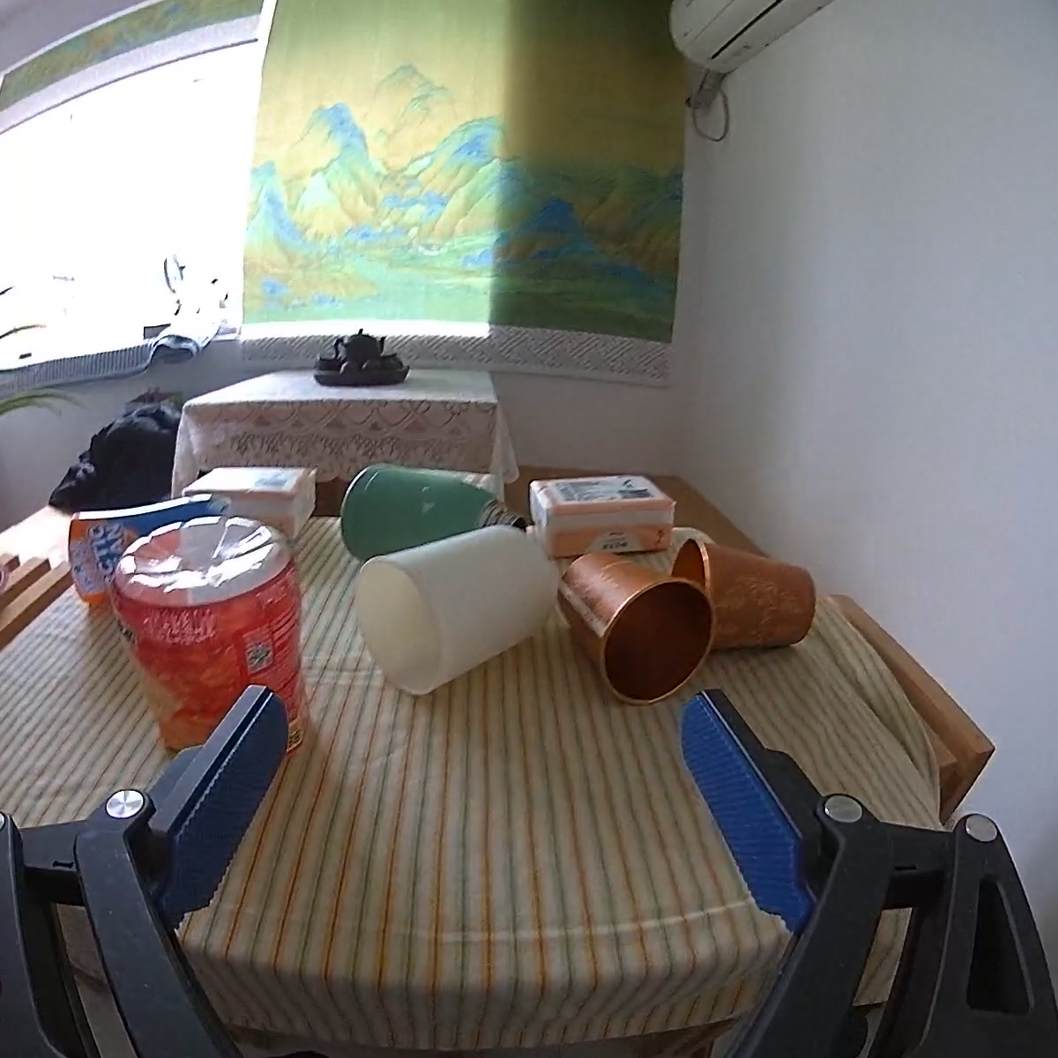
which way does the striped cloth at (491, 860) move in the image to get to the white cup at (443, 606), up or down? up
Is the white cup at (443, 606) under 1 inch wide? no
Imagine the robot picked up the green cup at (393, 506) and placed it at the white cup at (443, 606). Would it have moved the object closer to the camera or farther from the camera? closer
In camera-relative terms, what left/right, up/down and forward/back movement carries the striped cloth at (491, 860) to the position of the green cup at (393, 506)? left 2.6 inches / up 6.0 inches / forward 7.2 inches
